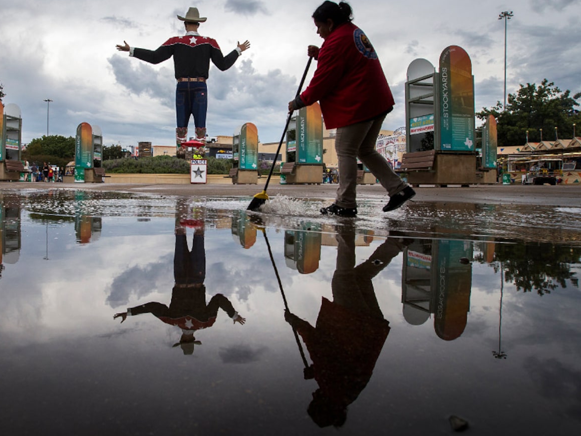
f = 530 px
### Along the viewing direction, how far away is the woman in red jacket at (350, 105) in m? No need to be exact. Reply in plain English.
I'd say 3.8 m.

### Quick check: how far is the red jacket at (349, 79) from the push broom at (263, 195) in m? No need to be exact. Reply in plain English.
Close to 1.2 m.

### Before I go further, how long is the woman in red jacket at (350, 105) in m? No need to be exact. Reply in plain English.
I make the woman in red jacket at (350, 105) about 1.6 m.

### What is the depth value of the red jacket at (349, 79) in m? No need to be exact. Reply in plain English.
I'd estimate 3.8 m.

